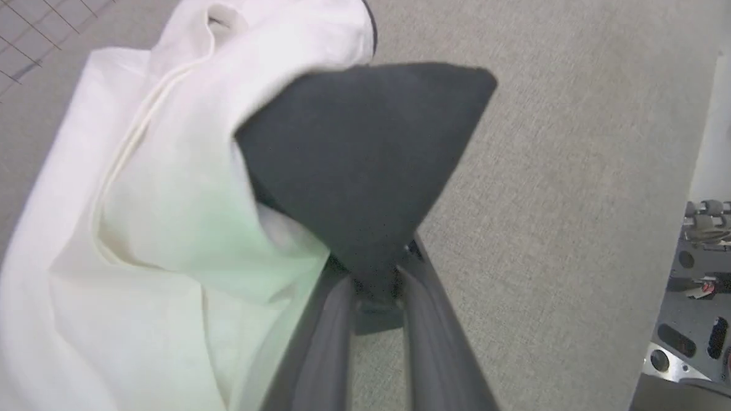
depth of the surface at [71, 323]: 14.5 cm
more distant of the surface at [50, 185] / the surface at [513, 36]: The surface at [513, 36]
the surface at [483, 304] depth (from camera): 17.5 cm
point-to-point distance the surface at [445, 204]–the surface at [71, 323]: 20.7 cm
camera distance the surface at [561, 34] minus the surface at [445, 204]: 4.6 cm
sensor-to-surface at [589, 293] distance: 18.7 cm
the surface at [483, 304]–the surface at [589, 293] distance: 7.3 cm
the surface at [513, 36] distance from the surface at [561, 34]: 4.3 cm
